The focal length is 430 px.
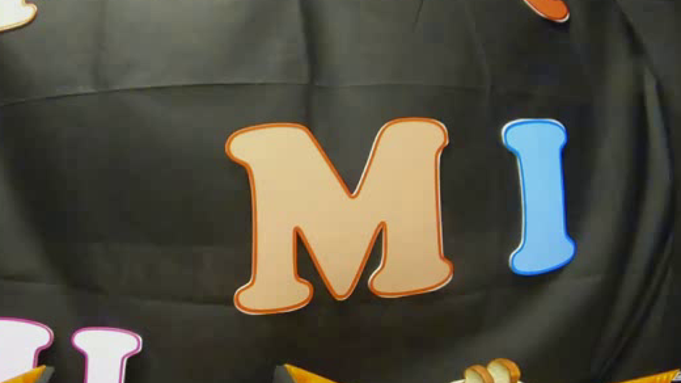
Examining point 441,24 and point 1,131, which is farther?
point 441,24

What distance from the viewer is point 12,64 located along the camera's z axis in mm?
528

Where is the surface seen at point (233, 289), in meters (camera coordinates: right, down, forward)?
(-0.151, 0.165, 0.592)

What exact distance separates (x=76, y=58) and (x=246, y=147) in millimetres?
340

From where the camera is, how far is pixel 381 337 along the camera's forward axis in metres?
0.65

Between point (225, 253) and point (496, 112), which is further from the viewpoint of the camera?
point (496, 112)

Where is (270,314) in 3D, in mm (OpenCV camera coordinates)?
(-96, 209, 604)

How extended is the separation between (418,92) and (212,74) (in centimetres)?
34.0

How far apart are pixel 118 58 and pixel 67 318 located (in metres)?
0.49

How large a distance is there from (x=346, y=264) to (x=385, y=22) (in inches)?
18.06

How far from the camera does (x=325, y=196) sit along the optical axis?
62.1cm

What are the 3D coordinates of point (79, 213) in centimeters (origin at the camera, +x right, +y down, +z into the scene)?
(-38.3, 3.9, 53.2)

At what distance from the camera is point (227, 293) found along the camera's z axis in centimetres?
58.9

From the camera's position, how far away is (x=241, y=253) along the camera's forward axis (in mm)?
597

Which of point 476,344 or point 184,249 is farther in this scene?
point 476,344

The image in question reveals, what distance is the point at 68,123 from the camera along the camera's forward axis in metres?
0.54

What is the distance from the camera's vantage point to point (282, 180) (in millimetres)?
603

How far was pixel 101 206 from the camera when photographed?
0.54 metres

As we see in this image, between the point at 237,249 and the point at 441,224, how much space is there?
331 mm

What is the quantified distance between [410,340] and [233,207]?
1.279ft

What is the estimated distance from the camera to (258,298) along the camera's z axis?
1.955 ft
